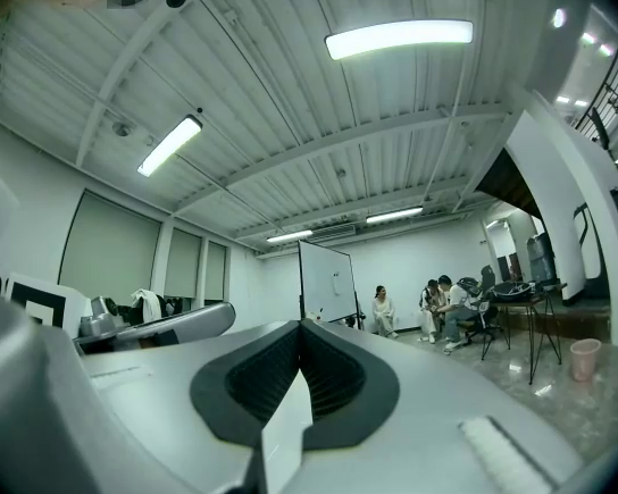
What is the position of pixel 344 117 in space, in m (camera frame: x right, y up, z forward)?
(0.414, 1.444, 1.627)

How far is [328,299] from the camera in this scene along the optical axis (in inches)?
75.61

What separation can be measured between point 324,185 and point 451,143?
214.9 cm

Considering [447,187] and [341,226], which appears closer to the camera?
[447,187]

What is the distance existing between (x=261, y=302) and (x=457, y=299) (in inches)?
195.49

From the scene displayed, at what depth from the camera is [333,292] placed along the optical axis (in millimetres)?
2045

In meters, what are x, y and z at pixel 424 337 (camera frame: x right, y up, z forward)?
(2.269, -1.797, 2.847)

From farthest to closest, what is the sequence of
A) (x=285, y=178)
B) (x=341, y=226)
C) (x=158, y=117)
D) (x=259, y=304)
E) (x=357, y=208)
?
(x=259, y=304) → (x=341, y=226) → (x=357, y=208) → (x=285, y=178) → (x=158, y=117)

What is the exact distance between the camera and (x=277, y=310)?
4.94 m

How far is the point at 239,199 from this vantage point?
2.71m

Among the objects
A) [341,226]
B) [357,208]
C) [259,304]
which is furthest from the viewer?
[259,304]

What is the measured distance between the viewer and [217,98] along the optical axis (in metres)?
1.23

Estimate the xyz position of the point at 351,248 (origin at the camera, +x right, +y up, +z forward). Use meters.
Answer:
(1.182, -0.035, 4.715)

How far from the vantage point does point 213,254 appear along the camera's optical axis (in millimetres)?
4073

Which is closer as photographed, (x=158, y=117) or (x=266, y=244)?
(x=158, y=117)

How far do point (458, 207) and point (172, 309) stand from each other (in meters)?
6.97

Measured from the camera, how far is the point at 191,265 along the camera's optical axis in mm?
3383

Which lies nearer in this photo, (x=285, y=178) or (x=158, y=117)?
(x=158, y=117)

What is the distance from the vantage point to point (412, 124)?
4.885 feet

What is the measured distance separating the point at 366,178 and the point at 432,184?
56.38 inches

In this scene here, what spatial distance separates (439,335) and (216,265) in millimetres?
5328

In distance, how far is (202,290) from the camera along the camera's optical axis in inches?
133.89

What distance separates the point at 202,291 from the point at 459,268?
20.065 feet
